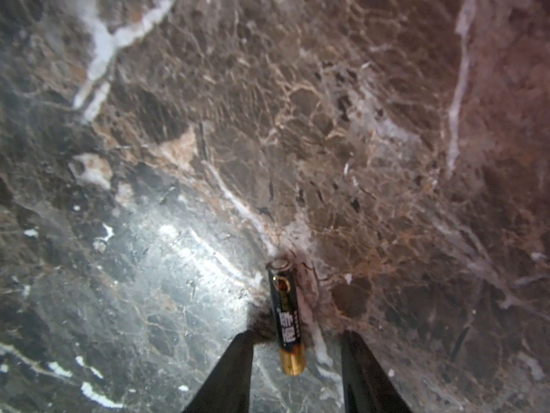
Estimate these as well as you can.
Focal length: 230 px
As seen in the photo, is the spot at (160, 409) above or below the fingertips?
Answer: Below.
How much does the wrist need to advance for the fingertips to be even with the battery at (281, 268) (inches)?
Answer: ~0.2 inches.
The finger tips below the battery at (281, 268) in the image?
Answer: Yes.
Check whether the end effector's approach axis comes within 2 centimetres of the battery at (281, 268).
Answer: No.
